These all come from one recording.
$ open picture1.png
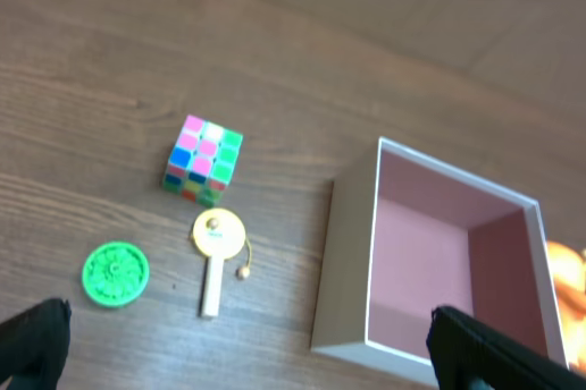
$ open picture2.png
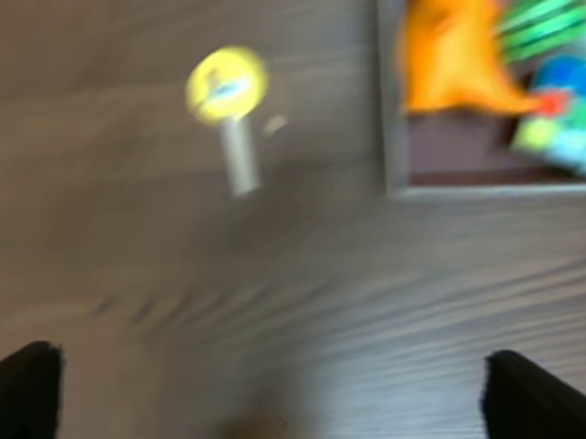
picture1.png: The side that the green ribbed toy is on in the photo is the left.
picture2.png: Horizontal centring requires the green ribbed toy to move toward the left.
